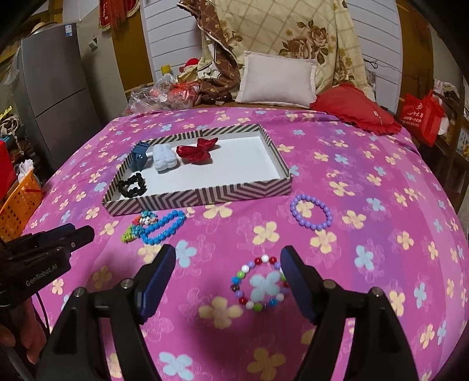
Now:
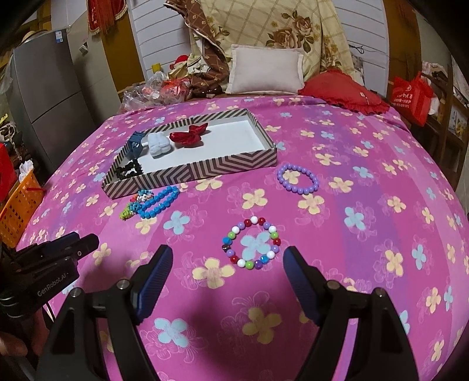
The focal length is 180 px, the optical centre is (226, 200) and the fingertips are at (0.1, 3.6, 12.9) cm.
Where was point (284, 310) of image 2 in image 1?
[288, 349]
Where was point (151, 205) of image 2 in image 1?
[155, 229]
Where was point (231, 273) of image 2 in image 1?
[238, 314]
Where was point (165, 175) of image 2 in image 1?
[170, 199]
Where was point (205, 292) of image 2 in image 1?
[212, 330]
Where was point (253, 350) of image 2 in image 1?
out of view
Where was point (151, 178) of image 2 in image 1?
[156, 201]
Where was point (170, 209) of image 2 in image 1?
[175, 238]
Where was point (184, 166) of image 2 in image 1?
[192, 191]
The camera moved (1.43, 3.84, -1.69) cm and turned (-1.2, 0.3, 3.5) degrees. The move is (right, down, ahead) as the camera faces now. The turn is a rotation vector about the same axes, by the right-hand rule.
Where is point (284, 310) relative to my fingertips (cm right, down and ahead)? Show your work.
In image 1: (288, 349)
Lens distortion: too large to triangulate
Depth ≈ 14.7 cm
Right of the camera ≈ 5.8 cm
Down from the camera ≈ 10.9 cm
Offset = (right, down, depth) - fingertips = (5.8, 10.9, 14.7) - (0.1, 3.6, 12.9) = (5.7, 7.3, 1.8) cm
If I closed now, would that point be between the fingertips? no
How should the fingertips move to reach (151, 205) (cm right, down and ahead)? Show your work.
In image 1: (155, 229)
Lens distortion: too large to triangulate
Depth ≈ 27.9 cm
Right of the camera ≈ -12.3 cm
Down from the camera ≈ 0.7 cm
Offset = (right, down, depth) - fingertips = (-12.3, 0.7, 27.9) - (0.1, 3.6, 12.9) = (-12.4, -2.9, 15.0) cm
If I closed now, would that point be between the fingertips? no
